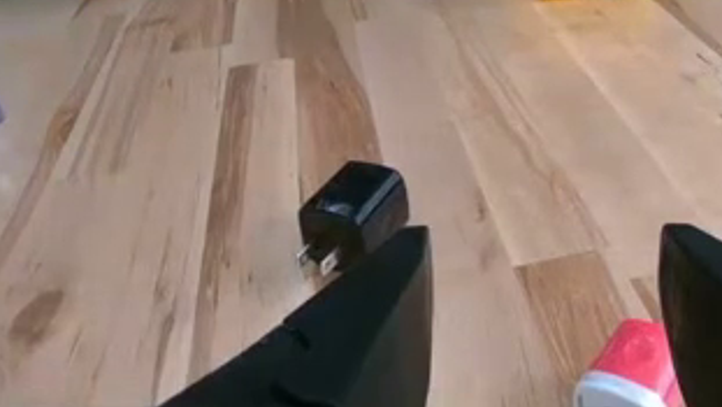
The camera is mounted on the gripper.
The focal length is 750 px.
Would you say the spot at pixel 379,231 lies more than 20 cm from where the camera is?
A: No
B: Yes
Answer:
B
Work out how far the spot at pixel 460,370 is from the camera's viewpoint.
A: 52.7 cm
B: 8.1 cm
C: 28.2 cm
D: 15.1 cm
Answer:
C
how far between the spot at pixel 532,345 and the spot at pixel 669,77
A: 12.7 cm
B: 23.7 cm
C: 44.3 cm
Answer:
B
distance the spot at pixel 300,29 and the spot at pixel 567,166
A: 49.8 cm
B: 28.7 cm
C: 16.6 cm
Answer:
B
